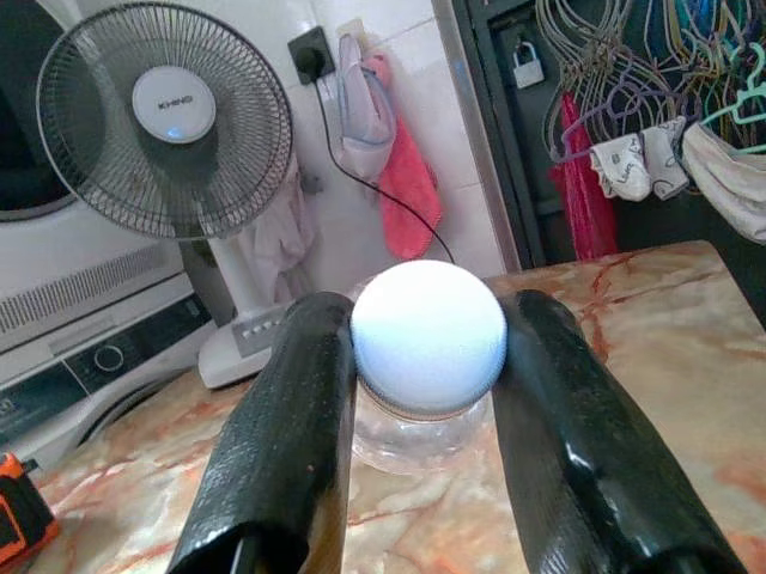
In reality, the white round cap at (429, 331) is 0.028 m wide.
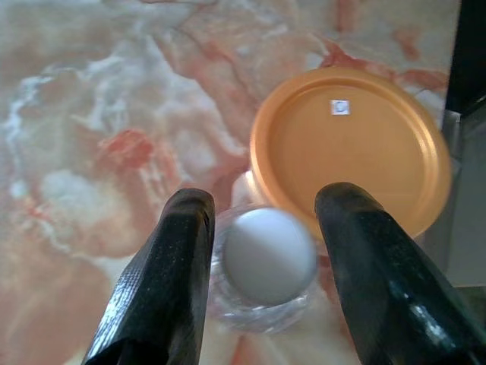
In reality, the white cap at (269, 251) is 0.026 m wide.
